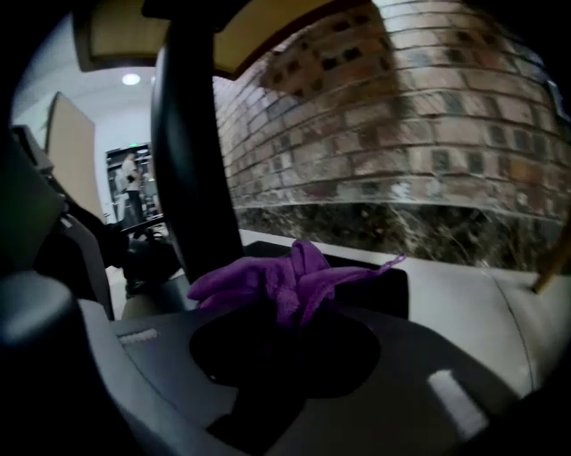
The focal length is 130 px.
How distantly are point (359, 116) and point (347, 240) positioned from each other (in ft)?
1.026

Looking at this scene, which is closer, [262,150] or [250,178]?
[262,150]

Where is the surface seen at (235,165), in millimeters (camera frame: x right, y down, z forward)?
(-263, -330, 627)

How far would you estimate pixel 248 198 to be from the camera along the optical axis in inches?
25.19

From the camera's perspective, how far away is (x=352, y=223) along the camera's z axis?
32.0cm

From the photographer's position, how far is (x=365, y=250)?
313mm

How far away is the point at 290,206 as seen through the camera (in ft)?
1.474

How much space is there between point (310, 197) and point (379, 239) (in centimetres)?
22.6

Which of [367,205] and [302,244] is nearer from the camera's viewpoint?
[302,244]

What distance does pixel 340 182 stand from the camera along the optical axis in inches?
12.79

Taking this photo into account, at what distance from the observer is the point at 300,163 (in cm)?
38.5

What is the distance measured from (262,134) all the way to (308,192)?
0.294m

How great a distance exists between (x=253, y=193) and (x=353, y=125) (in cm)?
47.3

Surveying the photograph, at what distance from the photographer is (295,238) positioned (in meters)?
0.473

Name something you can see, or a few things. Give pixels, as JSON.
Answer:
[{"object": "brick wall", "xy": [401, 134]}, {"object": "cloth", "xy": [285, 278]}]

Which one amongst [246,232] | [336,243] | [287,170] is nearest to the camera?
[336,243]

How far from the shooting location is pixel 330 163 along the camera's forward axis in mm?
324

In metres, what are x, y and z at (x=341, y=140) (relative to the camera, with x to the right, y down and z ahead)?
(0.134, -0.220, 0.283)
